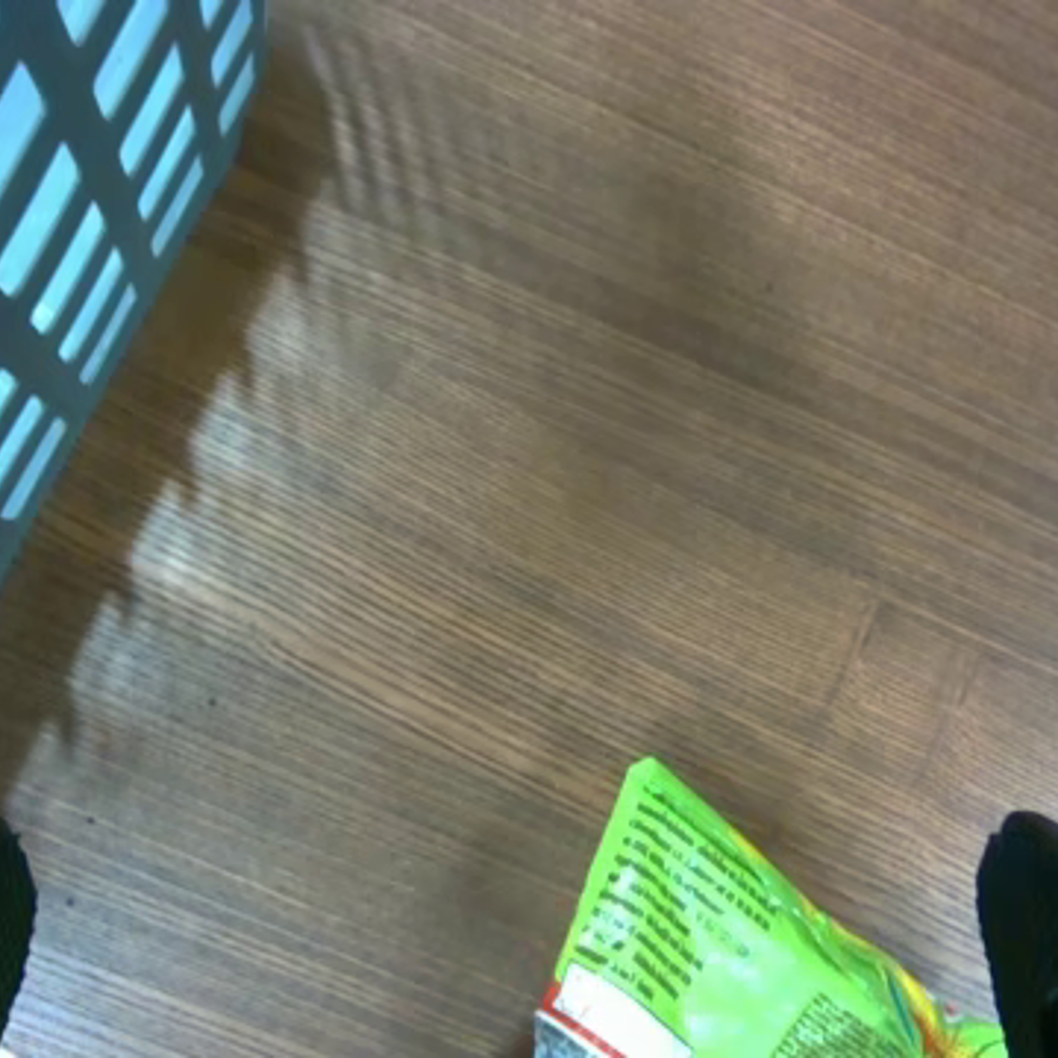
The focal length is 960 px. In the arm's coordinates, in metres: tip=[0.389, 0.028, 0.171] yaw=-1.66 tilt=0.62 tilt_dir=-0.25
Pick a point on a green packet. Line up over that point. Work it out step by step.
Green packet: at (706, 968)
Going straight down, the gripper lands at: (433, 747)
Offset right in the image ~ 0.072 m
Offset up in the image ~ -0.055 m
Image right, in the arm's axes = (cos(yaw), sin(yaw)) = (cos(-1.66), sin(-1.66)) = (-0.089, -0.996)
Image up, in the arm's axes = (-sin(yaw), cos(yaw)) = (0.996, -0.089)
Move = offset right * image right + offset up * image up = 0.072 * (-0.089, -0.996) + (-0.055) * (0.996, -0.089) = (-0.061, -0.067) m
Target = tip + move = (0.389, 0.028) + (-0.061, -0.067) = (0.328, -0.039) m
Length of the move = sqrt((-0.061)**2 + (-0.067)**2) = 0.091 m
Lined up before the move (within 0.02 m)? 0.091 >= 0.02, so no
